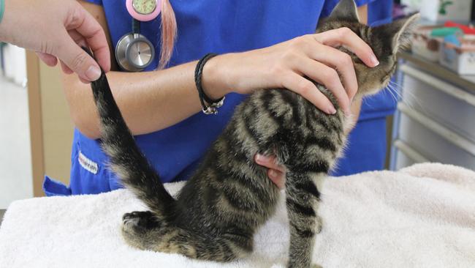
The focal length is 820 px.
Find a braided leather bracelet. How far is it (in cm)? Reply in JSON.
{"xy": [203, 97], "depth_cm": 88.0}
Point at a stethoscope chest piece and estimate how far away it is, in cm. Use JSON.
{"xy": [134, 52], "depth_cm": 92.0}
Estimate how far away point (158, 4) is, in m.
0.913
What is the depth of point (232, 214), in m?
0.876
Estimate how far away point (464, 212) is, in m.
0.909
